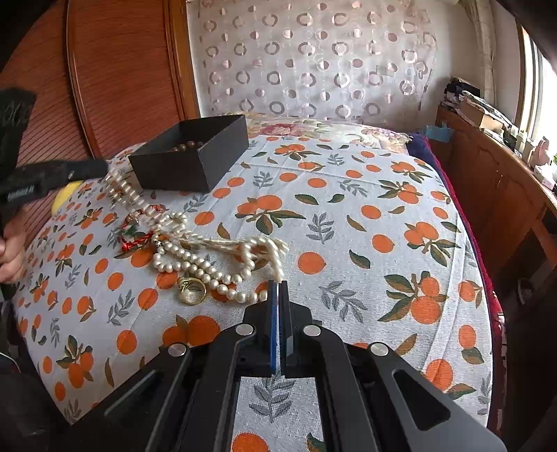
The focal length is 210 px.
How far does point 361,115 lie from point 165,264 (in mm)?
2109

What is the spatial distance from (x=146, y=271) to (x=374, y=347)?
0.182m

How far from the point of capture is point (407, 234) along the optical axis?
0.176 m

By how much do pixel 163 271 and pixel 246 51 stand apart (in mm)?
2218

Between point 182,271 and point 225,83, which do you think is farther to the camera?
point 225,83

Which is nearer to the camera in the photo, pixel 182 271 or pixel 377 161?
pixel 182 271

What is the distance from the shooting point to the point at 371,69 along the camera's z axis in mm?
1337

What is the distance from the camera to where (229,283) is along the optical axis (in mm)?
155

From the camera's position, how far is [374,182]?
0.236 meters

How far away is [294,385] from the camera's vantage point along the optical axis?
102 mm

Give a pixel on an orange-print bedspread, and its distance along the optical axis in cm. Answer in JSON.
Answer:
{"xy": [348, 216], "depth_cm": 19.6}

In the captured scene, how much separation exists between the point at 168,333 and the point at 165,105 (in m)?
1.384

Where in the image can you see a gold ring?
(191, 289)

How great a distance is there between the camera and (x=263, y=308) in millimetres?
95

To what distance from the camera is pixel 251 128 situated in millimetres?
1154

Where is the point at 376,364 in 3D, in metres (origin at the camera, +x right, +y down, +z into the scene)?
(0.033, 0.044, 0.057)

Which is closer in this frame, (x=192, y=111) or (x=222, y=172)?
(x=222, y=172)

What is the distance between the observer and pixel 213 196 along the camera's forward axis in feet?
0.762

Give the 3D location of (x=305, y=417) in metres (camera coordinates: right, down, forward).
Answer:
(0.016, 0.103, 0.088)
